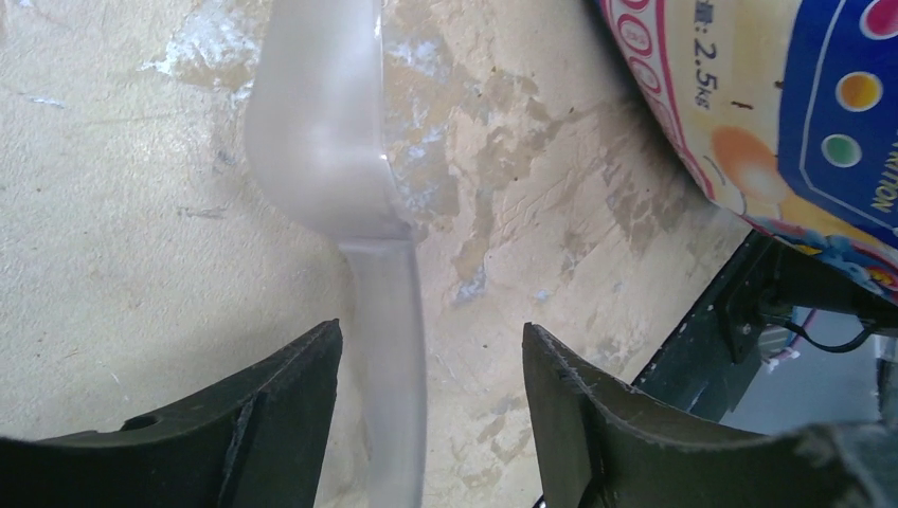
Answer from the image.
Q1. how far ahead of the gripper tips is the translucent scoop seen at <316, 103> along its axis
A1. About 6.8 cm along the axis.

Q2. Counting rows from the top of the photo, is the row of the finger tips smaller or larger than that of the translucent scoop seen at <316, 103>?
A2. The row number is larger for the finger tips.

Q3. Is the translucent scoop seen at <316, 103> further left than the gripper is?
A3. yes

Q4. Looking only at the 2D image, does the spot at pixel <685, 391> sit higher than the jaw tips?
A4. No.

